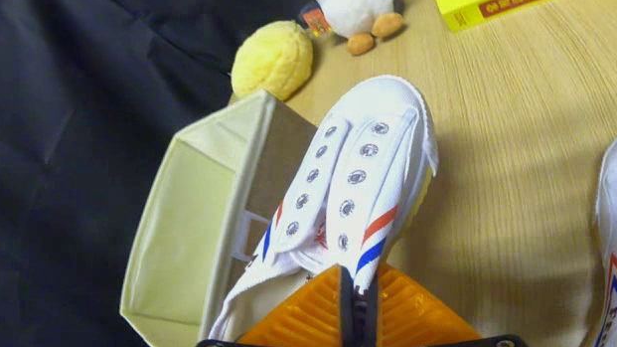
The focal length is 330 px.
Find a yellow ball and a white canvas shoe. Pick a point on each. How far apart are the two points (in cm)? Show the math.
Yellow ball: pixel (272, 58), depth: about 50.7 cm
White canvas shoe: pixel (357, 177), depth: about 14.6 cm
Offset in the image plane: about 21.0 cm
Depth offset = 50.7 - 14.6 = 36.1 cm
Distance = sqrt(offset in the image plane^2 + depth offset^2) = sqrt(21.0^2 + 36.1^2) = 41.8 cm
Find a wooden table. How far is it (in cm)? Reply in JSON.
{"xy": [555, 87], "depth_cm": 28.0}
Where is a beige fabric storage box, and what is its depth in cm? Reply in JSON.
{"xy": [188, 237], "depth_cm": 33.3}
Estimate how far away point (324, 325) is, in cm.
8.8
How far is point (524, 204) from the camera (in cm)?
24.3
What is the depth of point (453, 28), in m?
0.406
